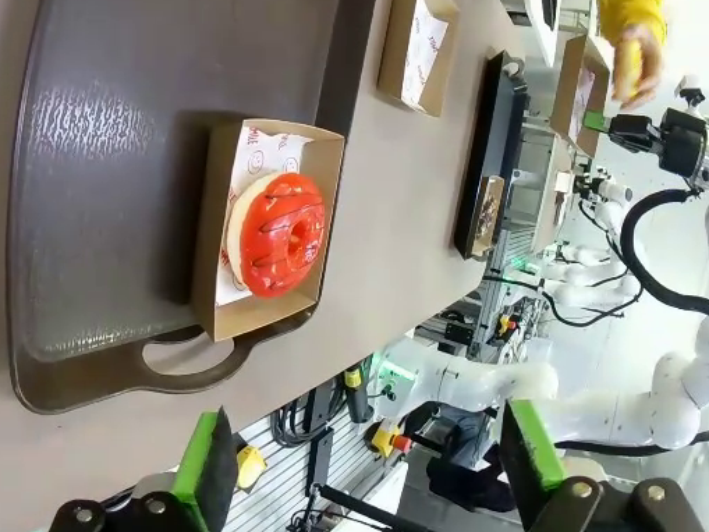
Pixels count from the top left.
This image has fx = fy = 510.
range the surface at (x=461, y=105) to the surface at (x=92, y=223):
0.626 m
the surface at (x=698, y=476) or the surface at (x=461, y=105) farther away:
the surface at (x=698, y=476)
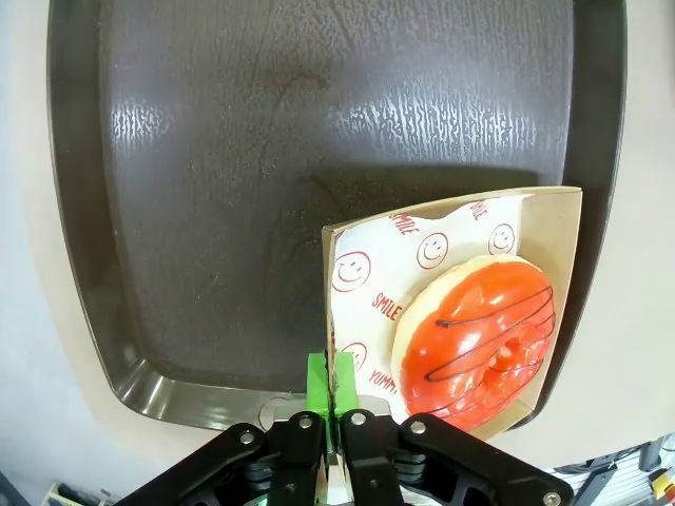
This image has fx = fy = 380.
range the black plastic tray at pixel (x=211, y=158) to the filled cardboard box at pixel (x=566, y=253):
0.187 m
